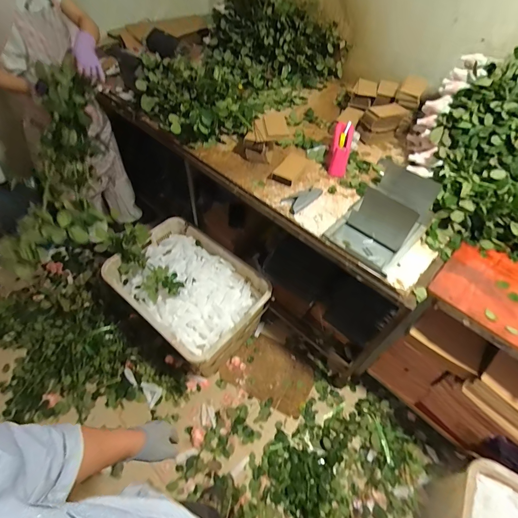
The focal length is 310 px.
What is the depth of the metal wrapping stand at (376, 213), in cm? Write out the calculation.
Edge pixels: (430, 179), (361, 261)
Actual size ≈ 31.9 cm
Apparent size = √((430 - 361)² + (261 - 179)²) = 107 px
Depth = focal length × actual size / apparent size = 310 × 31.9 / 107 = 92.4 cm
